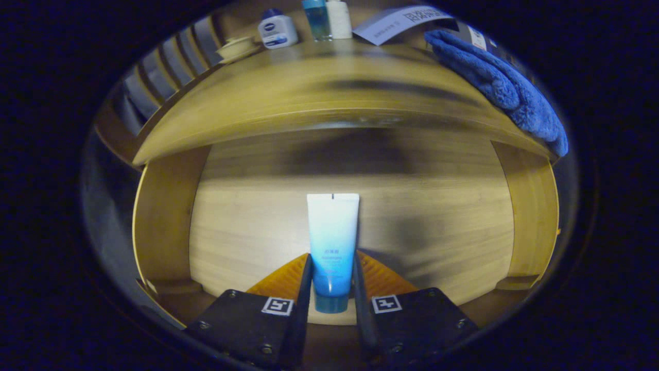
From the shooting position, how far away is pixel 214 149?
0.823 ft

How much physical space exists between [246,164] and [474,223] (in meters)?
0.354

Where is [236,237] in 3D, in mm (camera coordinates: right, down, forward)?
(-131, 70, 193)

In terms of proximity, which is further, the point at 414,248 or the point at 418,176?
the point at 418,176

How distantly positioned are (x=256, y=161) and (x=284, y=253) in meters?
0.156

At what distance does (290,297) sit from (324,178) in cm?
16.5

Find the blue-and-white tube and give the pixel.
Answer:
(332,242)

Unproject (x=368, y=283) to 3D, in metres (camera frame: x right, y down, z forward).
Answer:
(0.021, 0.063, 0.086)

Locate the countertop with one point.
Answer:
(309, 87)

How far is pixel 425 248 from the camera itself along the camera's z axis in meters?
0.172

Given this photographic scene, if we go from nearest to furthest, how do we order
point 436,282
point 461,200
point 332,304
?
point 332,304, point 436,282, point 461,200

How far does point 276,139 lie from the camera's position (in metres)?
0.242

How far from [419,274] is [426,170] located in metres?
0.157

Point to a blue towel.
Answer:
[502, 85]

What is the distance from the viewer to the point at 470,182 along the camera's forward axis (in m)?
0.195

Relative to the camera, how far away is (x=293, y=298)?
0.070 metres

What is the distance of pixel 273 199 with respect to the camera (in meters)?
0.208

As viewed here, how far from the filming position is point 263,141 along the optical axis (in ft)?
0.799

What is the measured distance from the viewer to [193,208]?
212mm

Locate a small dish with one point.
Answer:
[237,48]

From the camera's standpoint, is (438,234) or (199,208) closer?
(438,234)

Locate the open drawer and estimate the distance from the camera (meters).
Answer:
(247, 226), 0.197 meters
